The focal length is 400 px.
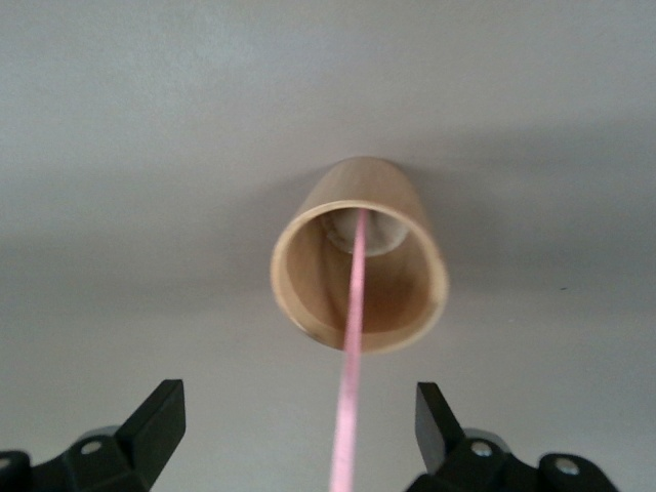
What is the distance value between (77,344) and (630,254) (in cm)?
47.8

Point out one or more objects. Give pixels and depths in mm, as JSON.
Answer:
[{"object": "chopstick", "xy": [349, 390], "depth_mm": 178}]

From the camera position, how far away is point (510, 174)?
10.94 inches

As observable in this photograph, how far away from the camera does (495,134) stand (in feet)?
0.884

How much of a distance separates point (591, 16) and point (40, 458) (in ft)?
2.103

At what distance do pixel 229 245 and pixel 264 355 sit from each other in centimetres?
10.7

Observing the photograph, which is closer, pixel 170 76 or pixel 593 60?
pixel 593 60

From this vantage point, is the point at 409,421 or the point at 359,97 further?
the point at 409,421

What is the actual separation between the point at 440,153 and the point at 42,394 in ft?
1.466

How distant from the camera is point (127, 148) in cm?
29.9

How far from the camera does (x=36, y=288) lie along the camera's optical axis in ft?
1.164

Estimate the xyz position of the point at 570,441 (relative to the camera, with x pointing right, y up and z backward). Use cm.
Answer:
(21.7, -17.5, -35.5)

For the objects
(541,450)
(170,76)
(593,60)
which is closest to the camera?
(593,60)

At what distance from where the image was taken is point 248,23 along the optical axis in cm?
26.0

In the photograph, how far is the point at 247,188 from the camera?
302mm

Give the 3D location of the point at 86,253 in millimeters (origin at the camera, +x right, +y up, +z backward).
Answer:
(-209, -5, -337)

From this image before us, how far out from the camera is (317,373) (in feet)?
1.172

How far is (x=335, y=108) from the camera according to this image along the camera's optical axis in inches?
10.79
